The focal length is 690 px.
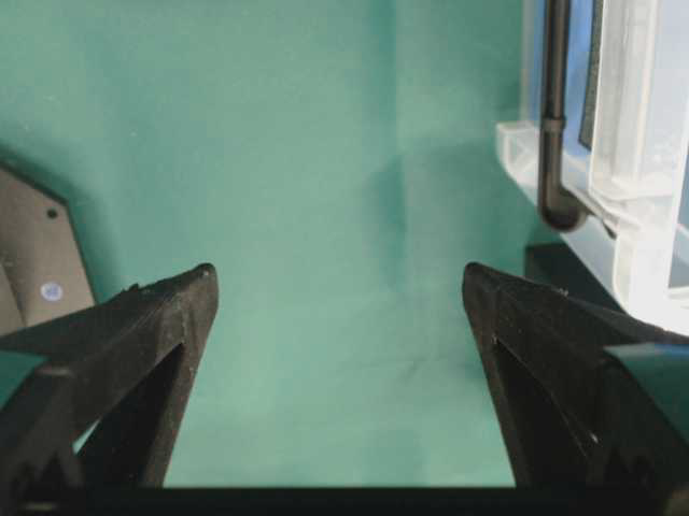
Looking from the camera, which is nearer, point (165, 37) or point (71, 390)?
point (71, 390)

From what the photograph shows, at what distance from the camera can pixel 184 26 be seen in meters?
0.340

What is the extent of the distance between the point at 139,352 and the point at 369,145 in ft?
0.906

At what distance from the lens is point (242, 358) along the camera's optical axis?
433 mm

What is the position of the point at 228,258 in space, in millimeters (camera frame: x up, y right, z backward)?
(-3, -61, -400)

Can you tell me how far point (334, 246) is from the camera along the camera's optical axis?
1.326 feet

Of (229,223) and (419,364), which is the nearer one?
(229,223)

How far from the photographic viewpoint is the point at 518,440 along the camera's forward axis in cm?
12.9

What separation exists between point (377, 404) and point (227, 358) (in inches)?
4.20

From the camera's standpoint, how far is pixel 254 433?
0.461 metres

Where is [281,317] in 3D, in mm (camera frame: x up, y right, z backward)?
(-40, -32, -422)

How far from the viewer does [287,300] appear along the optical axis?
41.7 centimetres

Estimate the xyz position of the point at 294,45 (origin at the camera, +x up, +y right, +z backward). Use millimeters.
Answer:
(106, -20, -350)

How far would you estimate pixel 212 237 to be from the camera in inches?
15.47

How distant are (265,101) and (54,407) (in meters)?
0.287

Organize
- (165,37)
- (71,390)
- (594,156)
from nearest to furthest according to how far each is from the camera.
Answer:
1. (71,390)
2. (594,156)
3. (165,37)

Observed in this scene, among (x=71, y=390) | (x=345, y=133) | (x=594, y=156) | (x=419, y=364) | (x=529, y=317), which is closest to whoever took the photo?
(x=71, y=390)

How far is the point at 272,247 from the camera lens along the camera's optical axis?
15.76 inches

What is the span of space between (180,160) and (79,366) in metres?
0.283

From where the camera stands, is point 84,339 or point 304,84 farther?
point 304,84

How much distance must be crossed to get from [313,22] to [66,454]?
0.955 feet

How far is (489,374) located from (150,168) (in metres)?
0.271

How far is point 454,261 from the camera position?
41.8 cm
